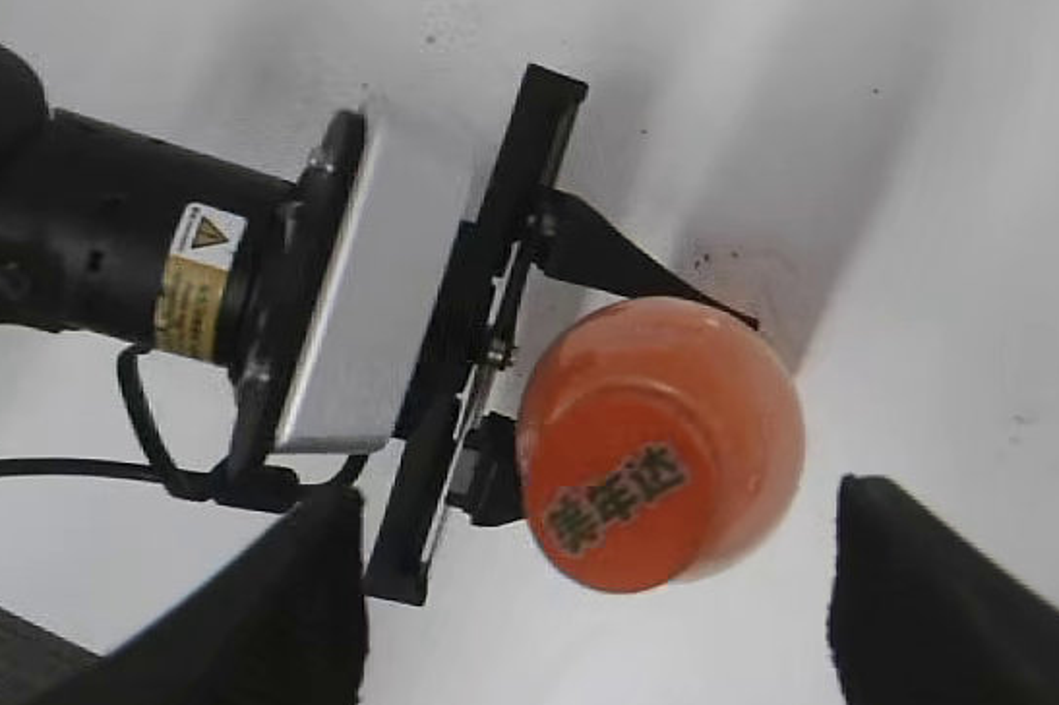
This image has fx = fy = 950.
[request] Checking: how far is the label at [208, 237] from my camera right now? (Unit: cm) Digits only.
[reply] 24.6
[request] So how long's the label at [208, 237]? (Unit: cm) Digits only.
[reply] 4.1
